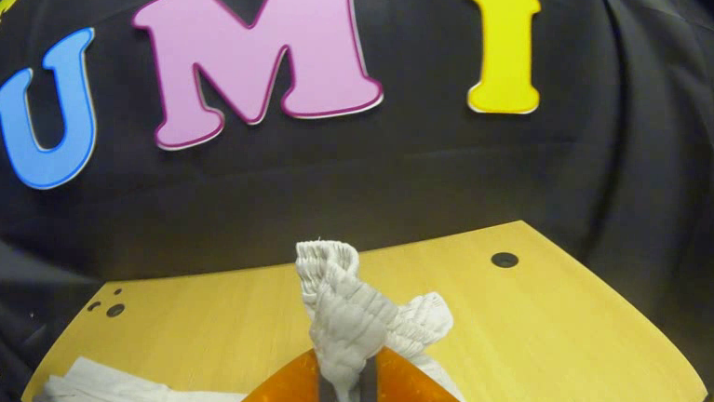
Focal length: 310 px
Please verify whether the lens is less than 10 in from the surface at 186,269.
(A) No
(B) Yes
(A) No
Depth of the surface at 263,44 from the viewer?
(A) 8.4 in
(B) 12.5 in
(B) 12.5 in
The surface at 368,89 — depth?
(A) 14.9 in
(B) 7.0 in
(A) 14.9 in
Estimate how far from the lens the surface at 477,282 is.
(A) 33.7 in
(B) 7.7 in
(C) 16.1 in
(C) 16.1 in
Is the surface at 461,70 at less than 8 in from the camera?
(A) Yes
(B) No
(B) No
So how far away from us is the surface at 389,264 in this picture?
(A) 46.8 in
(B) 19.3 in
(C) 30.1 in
(B) 19.3 in
